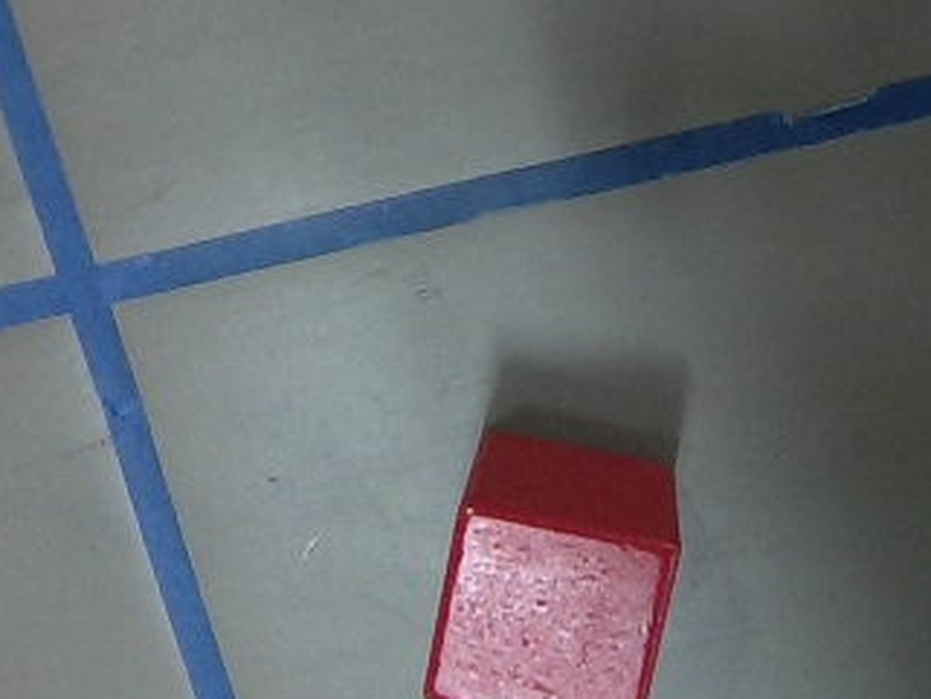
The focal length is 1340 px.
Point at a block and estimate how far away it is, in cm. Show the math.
Pixel: (567, 532)
Endpoints: (451, 562), (664, 605)
Size in pixels = √((664 − 451)² + (605 − 562)²) = 217 px
Real size ≈ 4.8 cm
Depth = focal length × real size / size in pixels = 1340 × 4.8 / 217 = 29.6 cm
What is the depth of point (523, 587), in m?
0.29
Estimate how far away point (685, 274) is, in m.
0.33
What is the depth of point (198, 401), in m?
0.33
